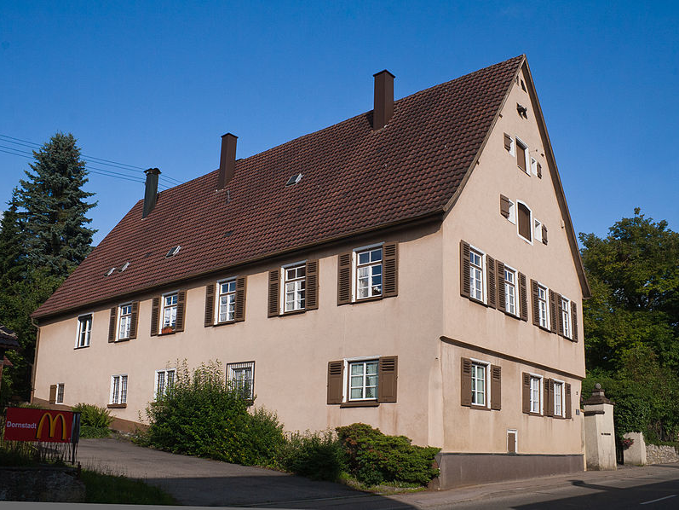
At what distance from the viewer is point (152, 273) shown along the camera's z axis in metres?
27.0

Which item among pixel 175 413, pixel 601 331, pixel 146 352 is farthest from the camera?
pixel 601 331

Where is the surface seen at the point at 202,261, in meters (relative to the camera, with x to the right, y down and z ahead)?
(-4.79, 0.22, 24.84)

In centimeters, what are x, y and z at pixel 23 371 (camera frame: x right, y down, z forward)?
(-1565, 576, 3518)

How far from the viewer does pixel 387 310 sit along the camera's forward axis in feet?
61.9

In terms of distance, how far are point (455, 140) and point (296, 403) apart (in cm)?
894

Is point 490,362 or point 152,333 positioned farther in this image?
point 152,333

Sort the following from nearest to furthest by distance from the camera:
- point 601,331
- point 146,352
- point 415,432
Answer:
point 415,432
point 146,352
point 601,331

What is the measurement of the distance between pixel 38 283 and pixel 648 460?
31.1 meters

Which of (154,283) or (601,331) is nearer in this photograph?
(154,283)

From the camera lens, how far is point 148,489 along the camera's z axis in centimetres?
1268

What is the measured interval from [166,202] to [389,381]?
18225 mm

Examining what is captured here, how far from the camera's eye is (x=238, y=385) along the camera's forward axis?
2194 centimetres

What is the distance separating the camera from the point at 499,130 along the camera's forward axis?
73.5ft

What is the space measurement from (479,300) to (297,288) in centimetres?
551

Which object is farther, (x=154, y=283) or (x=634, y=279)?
(x=634, y=279)

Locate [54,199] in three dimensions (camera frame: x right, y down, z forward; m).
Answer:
(-17.99, -3.52, 44.80)

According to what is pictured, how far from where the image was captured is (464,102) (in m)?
22.6

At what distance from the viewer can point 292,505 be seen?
13.3m

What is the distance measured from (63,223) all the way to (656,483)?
37021 millimetres

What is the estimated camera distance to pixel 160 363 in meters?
25.4

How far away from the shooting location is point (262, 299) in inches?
881

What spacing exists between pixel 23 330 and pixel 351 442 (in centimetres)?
2317
